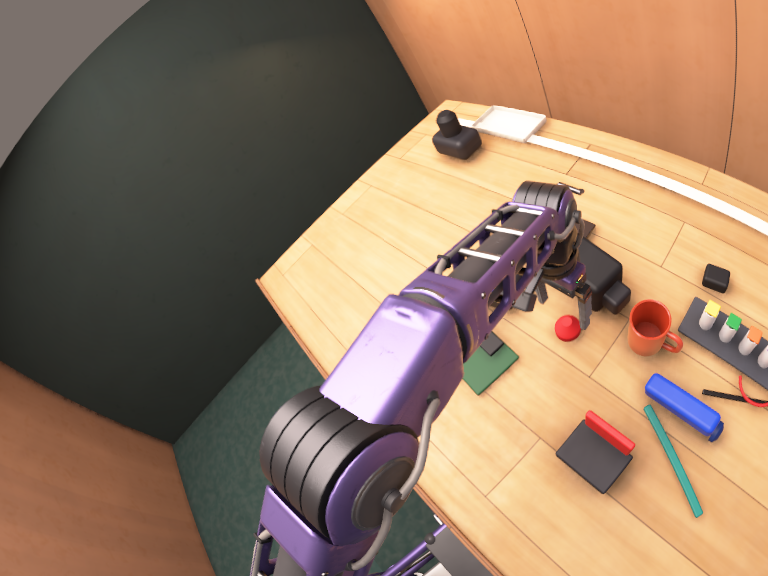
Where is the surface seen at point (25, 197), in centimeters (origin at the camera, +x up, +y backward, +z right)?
(41.2, -113.1, -163.3)

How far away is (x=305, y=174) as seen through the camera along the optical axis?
6.452 ft

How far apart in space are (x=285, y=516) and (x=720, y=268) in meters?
0.796

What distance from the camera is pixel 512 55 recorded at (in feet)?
4.338

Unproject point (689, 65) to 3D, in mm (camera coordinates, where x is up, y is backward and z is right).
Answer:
(681, -741, 935)

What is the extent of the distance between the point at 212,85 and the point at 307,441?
1788 millimetres

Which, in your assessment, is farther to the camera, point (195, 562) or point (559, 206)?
point (195, 562)

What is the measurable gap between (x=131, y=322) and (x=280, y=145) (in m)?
1.247

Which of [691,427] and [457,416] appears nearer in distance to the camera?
[691,427]

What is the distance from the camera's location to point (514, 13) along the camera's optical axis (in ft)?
3.663

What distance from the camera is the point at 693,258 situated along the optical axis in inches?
23.10

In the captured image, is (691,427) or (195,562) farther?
(195,562)

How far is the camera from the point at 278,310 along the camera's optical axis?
1101 mm

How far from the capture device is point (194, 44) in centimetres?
131.1

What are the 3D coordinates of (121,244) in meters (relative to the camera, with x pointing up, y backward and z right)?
(0.213, -1.535, -1.288)

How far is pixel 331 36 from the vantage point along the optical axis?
5.414 ft

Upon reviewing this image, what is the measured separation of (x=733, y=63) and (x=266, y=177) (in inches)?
80.12

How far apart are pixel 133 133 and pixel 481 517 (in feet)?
6.160

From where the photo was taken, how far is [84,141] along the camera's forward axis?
1218mm

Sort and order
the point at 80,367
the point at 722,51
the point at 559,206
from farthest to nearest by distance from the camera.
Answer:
the point at 80,367 > the point at 722,51 > the point at 559,206

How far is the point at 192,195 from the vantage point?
1.658m

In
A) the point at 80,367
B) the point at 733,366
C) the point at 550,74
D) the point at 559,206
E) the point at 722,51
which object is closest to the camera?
the point at 559,206

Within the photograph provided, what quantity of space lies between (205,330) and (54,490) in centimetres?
126.4
